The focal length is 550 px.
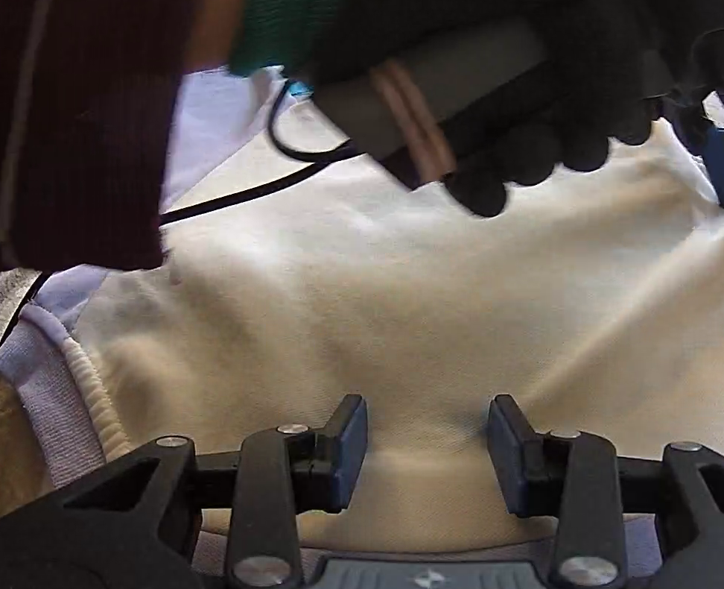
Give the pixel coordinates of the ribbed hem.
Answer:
[58, 397]

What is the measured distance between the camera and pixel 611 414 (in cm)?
14.3

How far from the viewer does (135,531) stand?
64mm

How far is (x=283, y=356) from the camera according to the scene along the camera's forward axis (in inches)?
6.68

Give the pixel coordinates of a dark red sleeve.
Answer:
(23,59)

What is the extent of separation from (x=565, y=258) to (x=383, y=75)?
0.104 meters

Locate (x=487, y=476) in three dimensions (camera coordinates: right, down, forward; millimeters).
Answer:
(31, 46, 131)

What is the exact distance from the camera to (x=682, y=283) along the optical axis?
0.173m

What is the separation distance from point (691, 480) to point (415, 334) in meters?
0.109

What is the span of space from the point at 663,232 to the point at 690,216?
0.032m

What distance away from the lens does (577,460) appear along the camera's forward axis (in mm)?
85

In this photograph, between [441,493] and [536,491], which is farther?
[441,493]

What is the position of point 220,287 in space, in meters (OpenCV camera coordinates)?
(-0.051, -0.002, 0.195)

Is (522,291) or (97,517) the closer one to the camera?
(97,517)

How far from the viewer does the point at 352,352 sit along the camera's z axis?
0.559ft

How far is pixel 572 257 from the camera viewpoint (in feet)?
0.629

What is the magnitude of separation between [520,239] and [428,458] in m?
0.100

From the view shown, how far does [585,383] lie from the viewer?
0.496 feet

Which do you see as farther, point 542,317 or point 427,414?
point 542,317
